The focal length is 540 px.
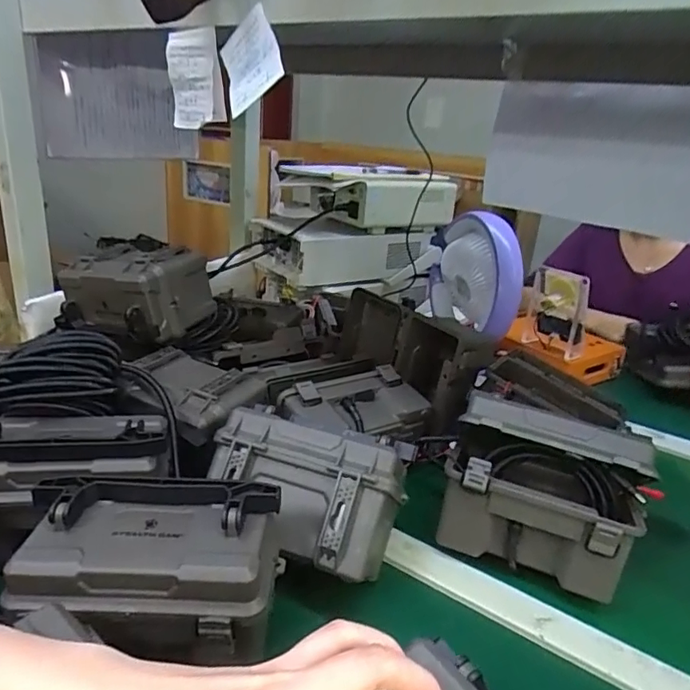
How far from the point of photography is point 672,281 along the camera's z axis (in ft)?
3.634

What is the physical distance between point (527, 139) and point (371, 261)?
0.397 meters

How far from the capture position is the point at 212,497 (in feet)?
1.303

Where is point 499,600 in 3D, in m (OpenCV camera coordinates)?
(0.137, 0.227, 0.479)

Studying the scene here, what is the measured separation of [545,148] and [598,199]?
0.118 m

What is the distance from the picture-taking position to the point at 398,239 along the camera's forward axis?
3.441 feet

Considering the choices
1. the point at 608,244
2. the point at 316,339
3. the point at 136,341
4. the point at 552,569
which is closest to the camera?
the point at 552,569

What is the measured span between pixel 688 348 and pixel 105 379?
90.6cm

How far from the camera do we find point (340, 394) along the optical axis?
624mm

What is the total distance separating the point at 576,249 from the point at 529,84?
0.601m

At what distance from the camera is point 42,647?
24.0cm

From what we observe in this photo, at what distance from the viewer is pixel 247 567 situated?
34.7 cm

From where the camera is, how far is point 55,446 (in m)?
0.438

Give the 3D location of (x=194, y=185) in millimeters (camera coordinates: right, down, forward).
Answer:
(-698, -739, 2495)

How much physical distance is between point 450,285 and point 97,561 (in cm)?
76.3

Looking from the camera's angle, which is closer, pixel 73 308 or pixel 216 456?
pixel 216 456

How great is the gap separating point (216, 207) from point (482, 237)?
1646 millimetres

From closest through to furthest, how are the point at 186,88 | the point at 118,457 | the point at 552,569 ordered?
the point at 118,457
the point at 552,569
the point at 186,88

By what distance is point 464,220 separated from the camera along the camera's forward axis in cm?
94.9

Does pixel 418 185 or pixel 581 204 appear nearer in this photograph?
pixel 581 204

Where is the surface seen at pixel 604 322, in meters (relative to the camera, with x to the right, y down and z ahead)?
(0.535, -0.047, 1.108)

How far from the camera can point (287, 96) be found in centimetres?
223.5

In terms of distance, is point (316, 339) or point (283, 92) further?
point (283, 92)
